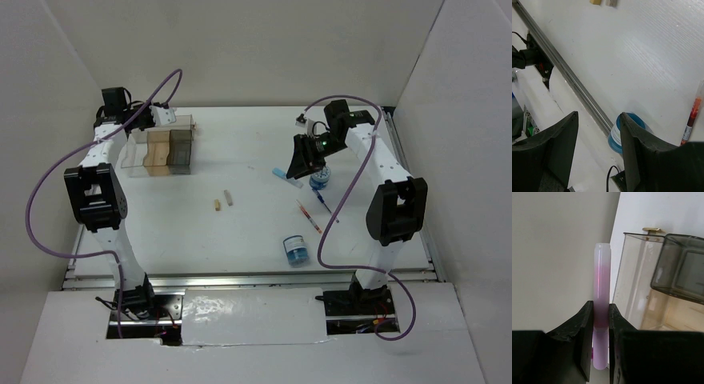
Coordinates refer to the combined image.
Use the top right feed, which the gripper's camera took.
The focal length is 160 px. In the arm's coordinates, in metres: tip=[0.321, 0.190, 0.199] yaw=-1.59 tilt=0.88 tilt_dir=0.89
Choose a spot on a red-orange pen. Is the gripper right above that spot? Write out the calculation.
Red-orange pen: at (693, 114)
Where the gripper would land: (675, 78)
Error right in the picture ~ 0.042 m
Error up in the picture ~ -0.052 m
Picture right, in the arm's axes = (cos(yaw), sin(yaw)) = (cos(-1.59), sin(-1.59)) = (-0.019, -1.000)
Picture up, in the arm's axes = (-sin(yaw), cos(yaw)) = (1.000, -0.019)
Move = error right * picture right + error up * picture up = 0.042 * (-0.019, -1.000) + (-0.052) * (1.000, -0.019) = (-0.053, -0.041) m
Goal = tip + move = (0.321, 0.190) + (-0.053, -0.041) = (0.268, 0.149) m
Length of the move = sqrt((-0.053)**2 + (-0.041)**2) = 0.067 m
Lined up (within 0.02 m)? 0.067 >= 0.02, so no
